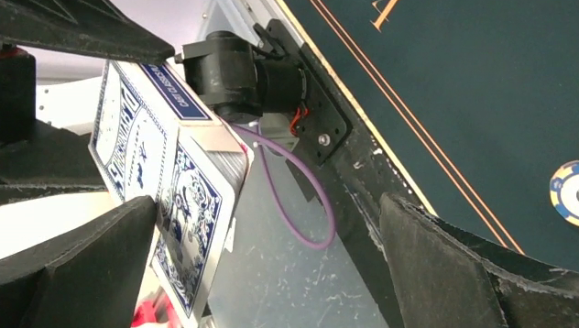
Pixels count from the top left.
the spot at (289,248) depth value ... 53 centimetres
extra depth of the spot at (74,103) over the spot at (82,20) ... 24 centimetres
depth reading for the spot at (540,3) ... 28 centimetres
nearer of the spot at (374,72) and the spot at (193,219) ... the spot at (193,219)
